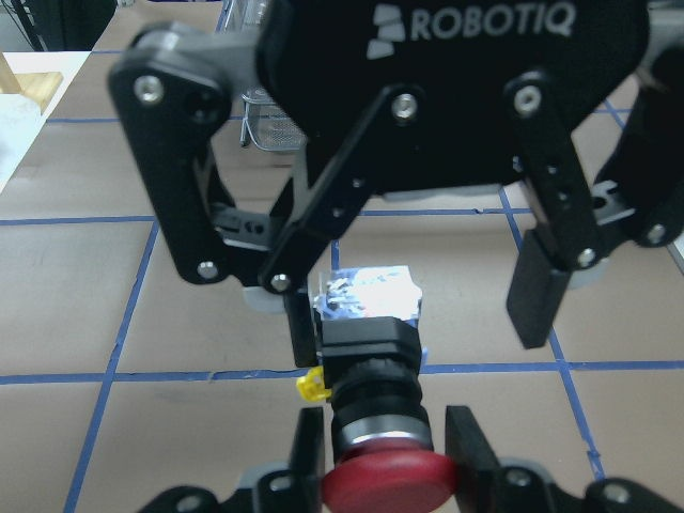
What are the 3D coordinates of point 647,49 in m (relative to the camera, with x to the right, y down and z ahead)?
(0.064, -0.044, 0.105)

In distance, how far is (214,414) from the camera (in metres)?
0.491

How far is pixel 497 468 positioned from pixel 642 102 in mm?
98

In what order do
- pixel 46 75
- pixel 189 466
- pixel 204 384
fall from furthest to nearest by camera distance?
pixel 46 75, pixel 204 384, pixel 189 466

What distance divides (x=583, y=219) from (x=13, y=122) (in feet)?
3.105

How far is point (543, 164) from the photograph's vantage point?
0.115 meters

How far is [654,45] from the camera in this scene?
0.111 m

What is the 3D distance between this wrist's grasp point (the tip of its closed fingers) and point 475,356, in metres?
0.398

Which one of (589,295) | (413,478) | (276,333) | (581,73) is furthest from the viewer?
(589,295)

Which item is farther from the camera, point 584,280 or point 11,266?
point 11,266

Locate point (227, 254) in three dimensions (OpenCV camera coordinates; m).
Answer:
(-0.032, 0.000, 0.133)

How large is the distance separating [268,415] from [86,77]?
0.758 m

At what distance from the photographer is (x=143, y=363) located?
1.730ft

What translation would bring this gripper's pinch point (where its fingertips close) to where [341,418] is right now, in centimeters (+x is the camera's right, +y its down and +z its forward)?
(-1.3, -0.9, -1.1)

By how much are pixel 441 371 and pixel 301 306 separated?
1.322 feet

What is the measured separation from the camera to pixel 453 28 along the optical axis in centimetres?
9.7

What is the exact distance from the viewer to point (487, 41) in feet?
0.327

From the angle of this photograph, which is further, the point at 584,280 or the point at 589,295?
the point at 589,295

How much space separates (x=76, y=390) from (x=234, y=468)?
0.623ft

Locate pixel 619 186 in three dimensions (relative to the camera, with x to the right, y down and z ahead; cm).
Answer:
(7.9, -2.0, 14.3)

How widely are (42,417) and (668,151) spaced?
0.561 m

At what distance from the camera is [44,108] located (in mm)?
849

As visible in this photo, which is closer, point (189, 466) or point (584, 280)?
point (584, 280)

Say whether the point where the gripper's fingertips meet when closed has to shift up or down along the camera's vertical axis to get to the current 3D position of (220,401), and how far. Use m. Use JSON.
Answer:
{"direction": "down", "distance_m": 0.089}

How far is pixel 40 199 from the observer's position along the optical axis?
69.5cm

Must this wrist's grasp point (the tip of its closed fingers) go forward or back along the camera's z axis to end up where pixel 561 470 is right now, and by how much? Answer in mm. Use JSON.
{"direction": "forward", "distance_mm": 296}

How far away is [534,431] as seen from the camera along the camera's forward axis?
48.1 cm
